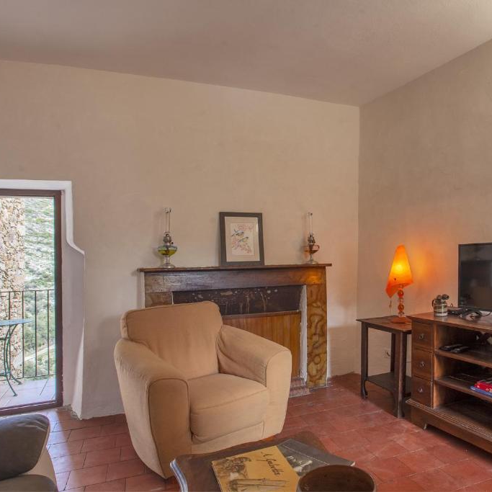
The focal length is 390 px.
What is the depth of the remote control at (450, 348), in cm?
246.9
